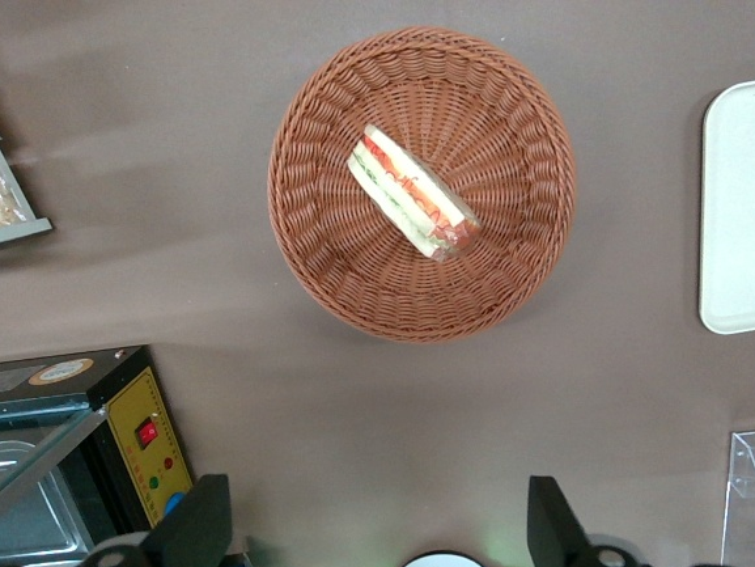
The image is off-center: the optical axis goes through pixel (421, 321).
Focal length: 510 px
the fingertips are the origin. camera axes are x right, y down, z forward. where is the sandwich, in cm? -> (0.4, -15.9, 27.3)
